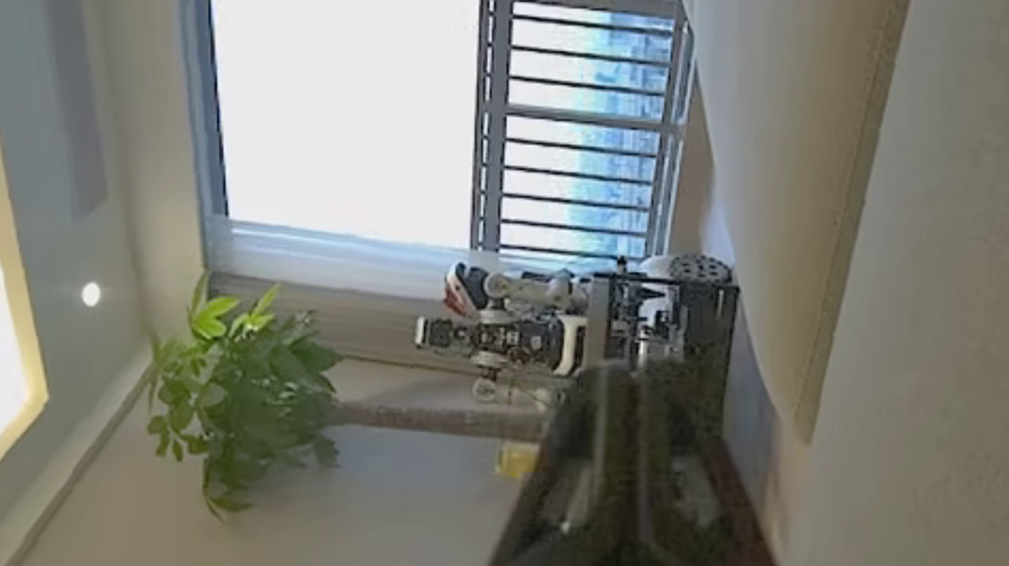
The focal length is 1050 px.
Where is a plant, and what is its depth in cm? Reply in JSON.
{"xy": [243, 394], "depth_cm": 370.3}
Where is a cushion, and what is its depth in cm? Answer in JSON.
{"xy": [801, 113], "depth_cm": 73.5}
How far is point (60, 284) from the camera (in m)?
3.84
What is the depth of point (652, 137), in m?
4.34
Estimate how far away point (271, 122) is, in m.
4.36
